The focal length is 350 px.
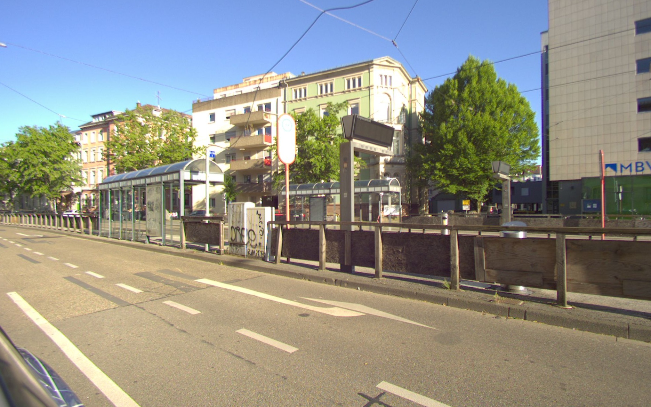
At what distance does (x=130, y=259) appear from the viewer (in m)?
10.1

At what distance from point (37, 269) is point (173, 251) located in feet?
10.8

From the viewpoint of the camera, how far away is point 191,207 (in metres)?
61.2

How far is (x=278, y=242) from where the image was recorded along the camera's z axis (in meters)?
8.28

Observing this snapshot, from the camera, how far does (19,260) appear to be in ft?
34.3

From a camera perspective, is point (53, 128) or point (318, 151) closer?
point (318, 151)

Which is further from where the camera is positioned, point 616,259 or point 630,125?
point 630,125

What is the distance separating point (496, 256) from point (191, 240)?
9.07m

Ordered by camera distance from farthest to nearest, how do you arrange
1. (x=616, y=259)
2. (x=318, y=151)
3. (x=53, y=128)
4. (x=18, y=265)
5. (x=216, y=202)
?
(x=53, y=128)
(x=216, y=202)
(x=318, y=151)
(x=18, y=265)
(x=616, y=259)

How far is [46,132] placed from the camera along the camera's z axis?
55009 millimetres

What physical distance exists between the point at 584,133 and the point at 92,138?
69670 millimetres

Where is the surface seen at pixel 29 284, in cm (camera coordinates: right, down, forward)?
(-594, 157, 692)

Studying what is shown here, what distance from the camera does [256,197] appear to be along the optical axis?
4238 cm

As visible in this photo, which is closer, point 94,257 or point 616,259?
point 616,259

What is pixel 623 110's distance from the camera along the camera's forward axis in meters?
30.4

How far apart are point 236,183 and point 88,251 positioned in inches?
1262

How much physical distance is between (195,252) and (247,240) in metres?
2.19

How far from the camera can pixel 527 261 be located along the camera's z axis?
16.2 ft

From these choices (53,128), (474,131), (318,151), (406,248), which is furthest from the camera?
(53,128)

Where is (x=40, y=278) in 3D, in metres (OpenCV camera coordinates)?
(-6.14, 1.58, 7.44)

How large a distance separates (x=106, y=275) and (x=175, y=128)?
44532 millimetres

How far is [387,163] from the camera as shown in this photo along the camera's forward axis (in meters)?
34.5

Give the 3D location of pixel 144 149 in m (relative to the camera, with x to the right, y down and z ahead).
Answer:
(-21.12, -6.19, 40.44)
